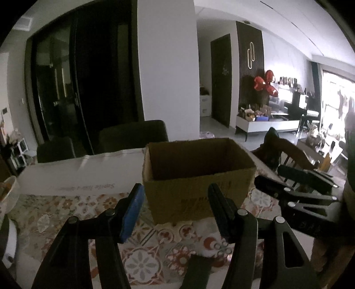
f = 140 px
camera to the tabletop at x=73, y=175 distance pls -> Its depth is about 47.4 cm.
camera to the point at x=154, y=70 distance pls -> Its depth is about 113.3 cm.
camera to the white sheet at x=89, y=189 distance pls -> Its depth is about 41.2 cm.
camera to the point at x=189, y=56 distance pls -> Its depth is about 112.2 cm.
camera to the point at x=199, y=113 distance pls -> Its depth is about 145.1 cm.
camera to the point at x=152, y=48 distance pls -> Its depth is about 100.8 cm.
